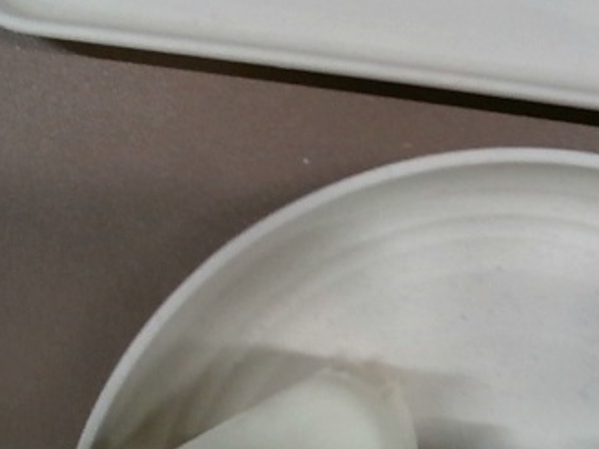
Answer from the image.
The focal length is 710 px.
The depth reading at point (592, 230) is 16 centimetres.
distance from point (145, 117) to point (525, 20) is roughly 9 centimetres
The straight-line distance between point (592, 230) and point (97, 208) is 12 centimetres.
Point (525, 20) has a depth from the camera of 16 centimetres.
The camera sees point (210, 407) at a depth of 17 centimetres.
